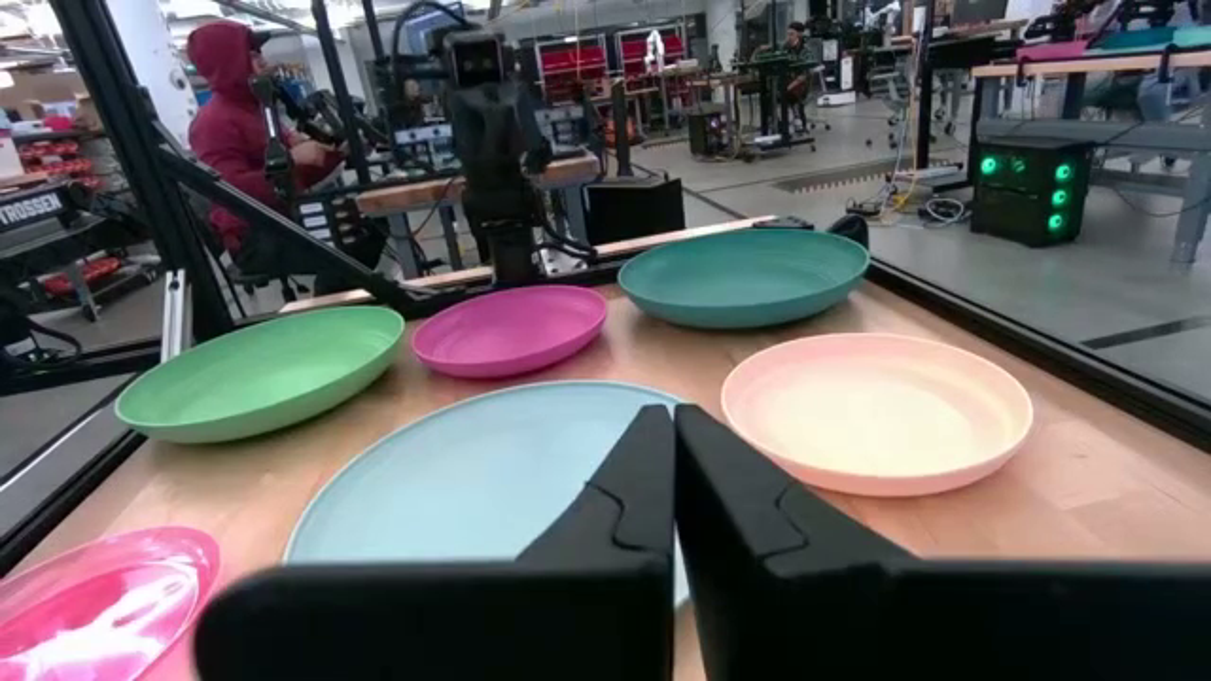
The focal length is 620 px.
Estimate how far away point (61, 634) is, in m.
0.327
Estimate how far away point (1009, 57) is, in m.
3.273
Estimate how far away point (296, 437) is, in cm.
50.1
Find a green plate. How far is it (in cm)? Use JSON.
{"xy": [754, 277], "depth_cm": 68.6}
